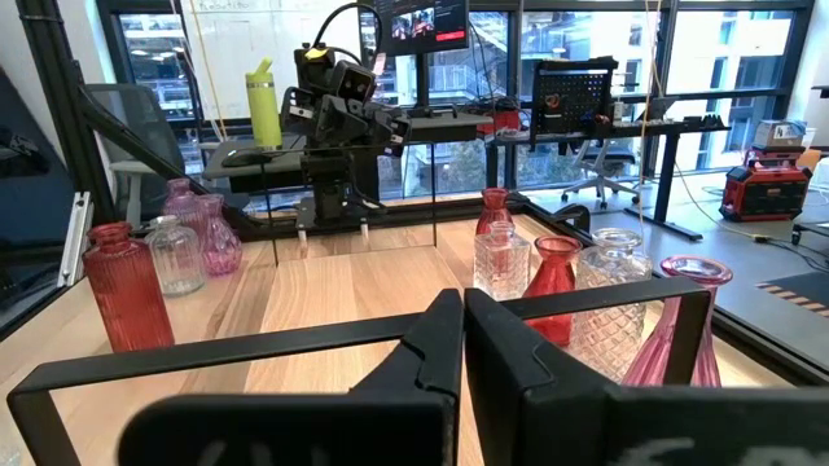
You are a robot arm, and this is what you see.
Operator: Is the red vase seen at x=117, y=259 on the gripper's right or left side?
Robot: Left
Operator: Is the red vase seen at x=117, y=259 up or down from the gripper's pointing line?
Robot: Down
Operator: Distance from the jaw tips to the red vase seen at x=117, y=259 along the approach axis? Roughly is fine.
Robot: About 25cm
